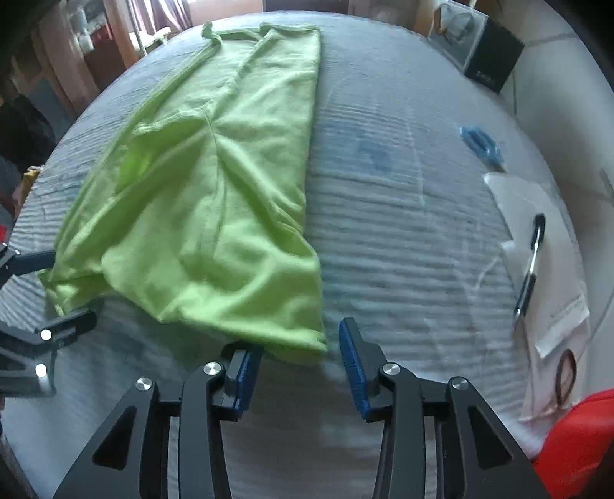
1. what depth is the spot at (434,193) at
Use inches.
5.9 in.
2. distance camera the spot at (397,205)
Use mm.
144 mm.
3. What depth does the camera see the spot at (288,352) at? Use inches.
4.2 in.
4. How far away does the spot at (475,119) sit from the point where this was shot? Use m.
0.196 m.
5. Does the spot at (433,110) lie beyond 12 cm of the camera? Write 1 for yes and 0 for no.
1
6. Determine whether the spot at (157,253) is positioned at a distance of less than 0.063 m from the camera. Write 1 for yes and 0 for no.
0
